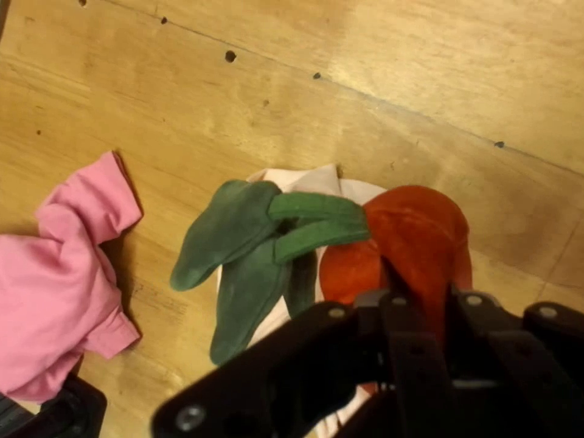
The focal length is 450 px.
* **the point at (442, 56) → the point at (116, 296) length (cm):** 35.3
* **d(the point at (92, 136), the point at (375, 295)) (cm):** 38.4
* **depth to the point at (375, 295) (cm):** 13.9
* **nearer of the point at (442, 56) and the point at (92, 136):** point at (442, 56)
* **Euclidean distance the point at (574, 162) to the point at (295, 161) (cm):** 20.2
